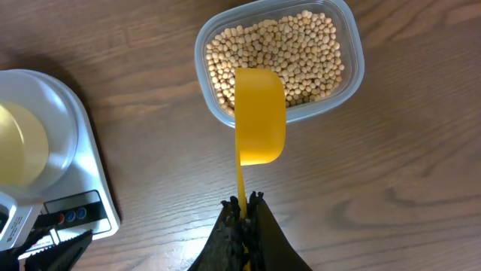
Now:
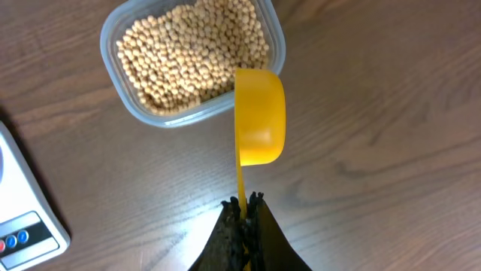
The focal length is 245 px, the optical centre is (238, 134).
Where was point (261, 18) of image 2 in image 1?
[341, 39]
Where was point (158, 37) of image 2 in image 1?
[242, 45]
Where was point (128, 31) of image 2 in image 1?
[217, 37]
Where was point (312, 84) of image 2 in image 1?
[372, 108]
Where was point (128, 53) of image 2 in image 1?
[215, 56]
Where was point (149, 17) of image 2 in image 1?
[238, 27]
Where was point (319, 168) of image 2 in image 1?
[369, 192]
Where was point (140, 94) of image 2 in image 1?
[219, 95]
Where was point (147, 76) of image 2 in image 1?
[227, 79]
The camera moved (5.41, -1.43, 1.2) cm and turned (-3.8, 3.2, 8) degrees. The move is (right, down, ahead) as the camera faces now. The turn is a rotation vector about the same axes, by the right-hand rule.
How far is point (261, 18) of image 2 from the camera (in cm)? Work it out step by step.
Same point in image 1: (341, 39)
Lens distortion: small
Corrected for the turn = (341, 39) rotated by (3.8, -3.2, -8) degrees = (313, 9)
Shift in x = 313 − 261 = 52 px
Pixels from centre = 313 − 238 = 75 px
Depth = (focal length × move right − pixels from centre × move ahead) / shift = (245 × 5.41 − 75 × 1.2) / 52 = (1325.45 − 90) / 52 = 1235.45 / 52 = 23.8 cm
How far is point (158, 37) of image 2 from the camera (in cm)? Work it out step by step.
Same point in image 1: (242, 45)
Lens distortion: small
Corrected for the turn = (242, 45) rotated by (3.8, -3.2, -8) degrees = (214, 27)
Shift in x = 214 − 158 = 56 px
Pixels from centre = 214 − 238 = -24 px
Depth = (focal length × move right − pixels from centre × move ahead) / shift = (245 × 5.41 − (-24) × 1.2) / 56 = (1325.45 − (-28.8)) / 56 = 1354.25 / 56 = 24.2 cm
